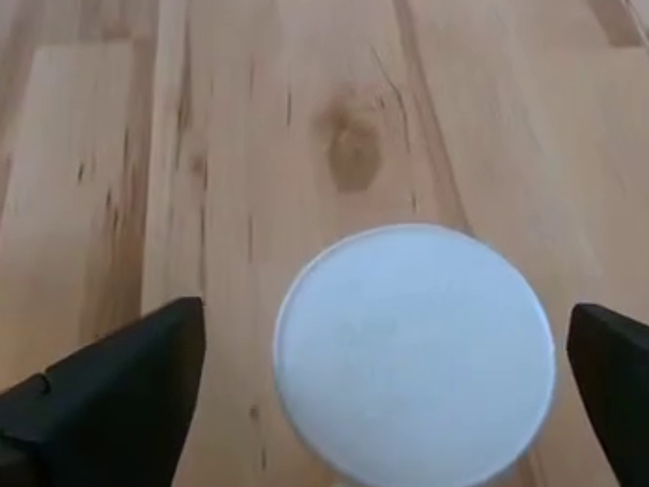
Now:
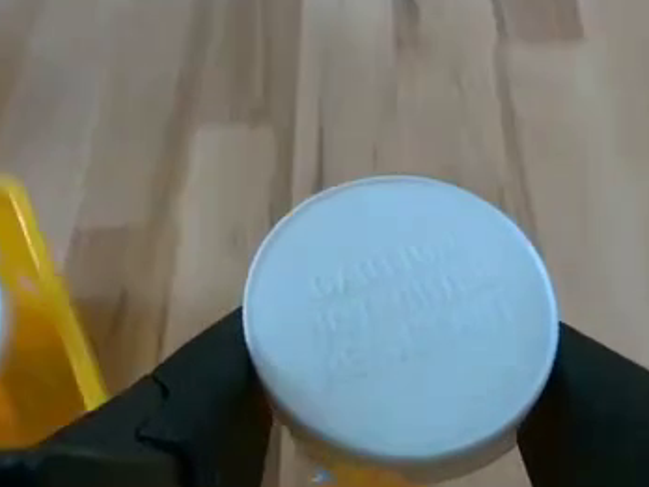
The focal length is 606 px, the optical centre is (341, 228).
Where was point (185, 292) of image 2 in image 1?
[15, 232]
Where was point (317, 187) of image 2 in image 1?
[183, 108]
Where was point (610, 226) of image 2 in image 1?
[527, 121]
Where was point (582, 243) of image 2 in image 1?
[497, 141]
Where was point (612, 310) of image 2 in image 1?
[537, 210]
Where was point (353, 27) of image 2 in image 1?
out of view
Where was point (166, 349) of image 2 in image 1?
out of view
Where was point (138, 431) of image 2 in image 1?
on the gripper
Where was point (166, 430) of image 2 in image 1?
on the gripper
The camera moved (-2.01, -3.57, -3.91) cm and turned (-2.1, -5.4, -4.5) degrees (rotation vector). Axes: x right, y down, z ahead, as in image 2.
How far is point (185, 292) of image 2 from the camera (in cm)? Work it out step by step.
Same point in image 1: (15, 232)
Lens distortion: small
Without the rotation = (15, 232) rotated by (2.1, 5.4, 4.5) degrees = (86, 188)
Parallax in y = 188 − 292 = -104 px
Pixels from centre = 188 − 228 = -40 px
Depth = (focal length × move down − pixels from centre × move ahead) ÷ parallax = (606 × (-3.57) − (-40) × (-3.91)) ÷ (-104) = (-2163.42 − 156.4) ÷ (-104) = -2319.82 ÷ (-104) = 22.3 cm
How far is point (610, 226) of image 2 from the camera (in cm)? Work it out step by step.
Same point in image 1: (527, 121)
Lens distortion: small
Without the rotation = (527, 121) rotated by (2.1, 5.4, 4.5) degrees = (602, 112)
Parallax in y = 112 − 226 = -114 px
Pixels from centre = 112 − 228 = -116 px
Depth = (focal length × move down − pixels from centre × move ahead) ÷ parallax = (606 × (-3.57) − (-116) × (-3.91)) ÷ (-114) = (-2163.42 − 453.56) ÷ (-114) = -2616.98 ÷ (-114) = 23.0 cm
